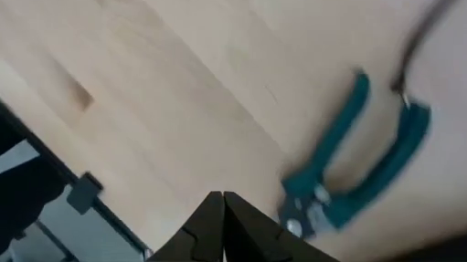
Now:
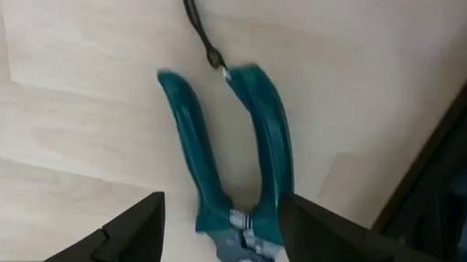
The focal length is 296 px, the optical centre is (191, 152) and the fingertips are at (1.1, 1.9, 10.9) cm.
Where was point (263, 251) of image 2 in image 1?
[315, 224]
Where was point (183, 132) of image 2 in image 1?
[335, 119]
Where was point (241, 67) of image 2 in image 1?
[421, 105]
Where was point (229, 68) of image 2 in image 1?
[410, 100]
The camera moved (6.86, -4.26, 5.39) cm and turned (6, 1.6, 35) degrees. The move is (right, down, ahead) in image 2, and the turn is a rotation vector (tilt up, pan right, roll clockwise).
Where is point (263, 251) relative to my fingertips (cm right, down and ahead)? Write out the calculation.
Same point in image 1: (315, 224)
Lens distortion: small
With the camera's turn undone = (315, 224) rotated by (-6, -1.6, -35) degrees = (336, 171)
Shift in y = 171 - 251 = -80 px
Pixels from centre = 171 - 152 = 19 px
Depth = (focal length · move down - pixels from centre · move ahead) / shift = (296 · (-4.26) - 19 · 5.39) / (-80) = (-1260.96 - 102.41) / (-80) = -1363.37 / (-80) = 17.0 cm
Right of the camera = (x - centre x) · depth / focal length = (263 - 191) · 17.0 / 296 = 4.1 cm
Down from the camera = (y - centre y) · depth / focal length = (251 - 152) · 17.0 / 296 = 5.7 cm
From the fingertips = (right, down, depth) - fingertips = (4.1, 5.7, 17.0) - (1.1, 1.9, 10.9) = (3.0, 3.8, 6.1) cm
Between the fingers? no
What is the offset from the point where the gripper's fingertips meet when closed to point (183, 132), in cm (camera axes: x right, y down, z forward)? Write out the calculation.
Same point in image 1: (335, 119)
Lens distortion: small
With the camera's turn undone = (335, 119) rotated by (-6, -1.6, -35) degrees = (288, 77)
Shift in x = 288 - 183 = 105 px
Pixels from centre = 288 - 191 = 97 px
Depth = (focal length · move right - pixels from centre · move ahead) / shift = (296 · 6.86 - 97 · 5.39) / 105 = (2030.56 - 522.83) / 105 = 1507.73 / 105 = 14.4 cm
Right of the camera = (x - centre x) · depth / focal length = (183 - 191) · 14.4 / 296 = -0.4 cm
Down from the camera = (y - centre y) · depth / focal length = (132 - 152) · 14.4 / 296 = -1.0 cm
From the fingertips = (right, down, depth) - fingertips = (-0.4, -1.0, 14.4) - (1.1, 1.9, 10.9) = (-1.5, -2.9, 3.5) cm
Between the fingers? no
